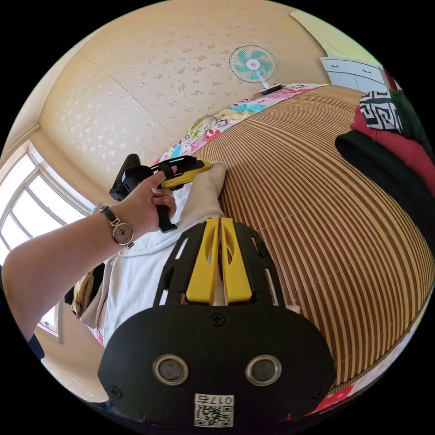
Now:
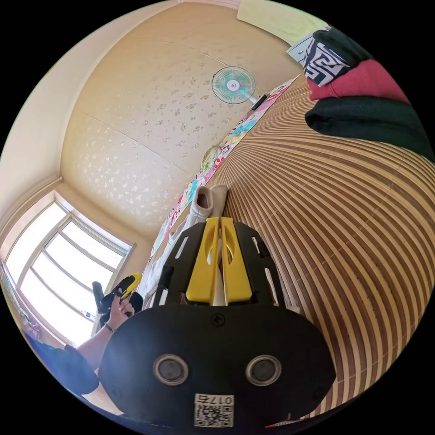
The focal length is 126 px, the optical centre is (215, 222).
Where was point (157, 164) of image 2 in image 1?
[142, 119]
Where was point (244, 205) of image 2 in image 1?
[251, 195]
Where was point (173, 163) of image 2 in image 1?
[159, 122]
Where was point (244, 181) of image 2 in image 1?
[251, 168]
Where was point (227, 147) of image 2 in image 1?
[224, 120]
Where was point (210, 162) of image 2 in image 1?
[200, 131]
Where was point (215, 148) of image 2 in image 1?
[210, 118]
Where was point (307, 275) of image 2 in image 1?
[316, 282]
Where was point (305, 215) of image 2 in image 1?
[319, 229]
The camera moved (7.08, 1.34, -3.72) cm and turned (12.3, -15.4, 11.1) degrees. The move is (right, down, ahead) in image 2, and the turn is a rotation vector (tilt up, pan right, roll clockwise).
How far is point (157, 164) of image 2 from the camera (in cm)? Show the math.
Same point in image 1: (142, 119)
Lens distortion: too large to triangulate
Depth by eye ≈ 160.5 cm
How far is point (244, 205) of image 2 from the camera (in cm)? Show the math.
Same point in image 1: (251, 195)
Lens distortion: small
Without the rotation = (251, 195) rotated by (-12.3, 15.4, -11.1) degrees = (286, 211)
Disparity in x = 286 − 244 = 42 px
Pixels from centre = 286 − 215 = 71 px
Depth = (focal length × move right − pixels from centre × move ahead) / disparity = (126 × 7.08 − 71 × (-3.72)) / 42 = (892.08 − (-264.12)) / 42 = 1156.2 / 42 = 27.5 cm
